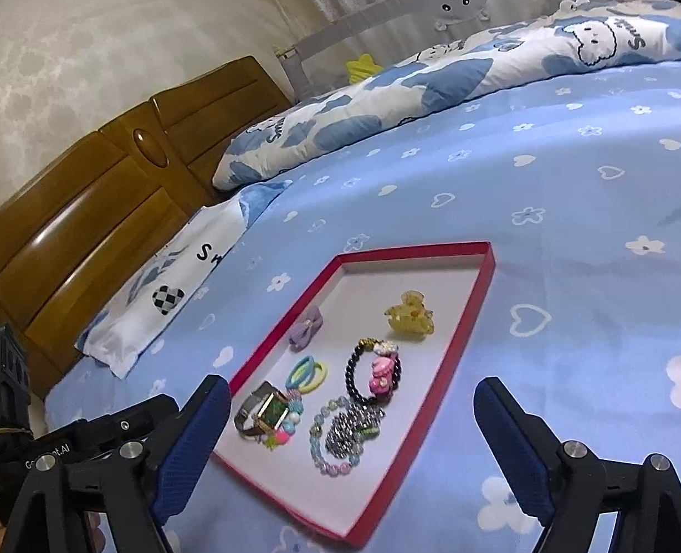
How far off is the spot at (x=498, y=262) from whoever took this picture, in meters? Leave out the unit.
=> 0.315
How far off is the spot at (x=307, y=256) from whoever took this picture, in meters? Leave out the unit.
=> 0.547
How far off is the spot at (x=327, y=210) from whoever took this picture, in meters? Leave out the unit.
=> 0.662
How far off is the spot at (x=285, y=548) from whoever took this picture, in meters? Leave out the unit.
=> 0.178
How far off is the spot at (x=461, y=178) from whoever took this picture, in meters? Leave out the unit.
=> 0.489
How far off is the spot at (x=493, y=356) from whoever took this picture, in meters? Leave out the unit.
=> 0.237
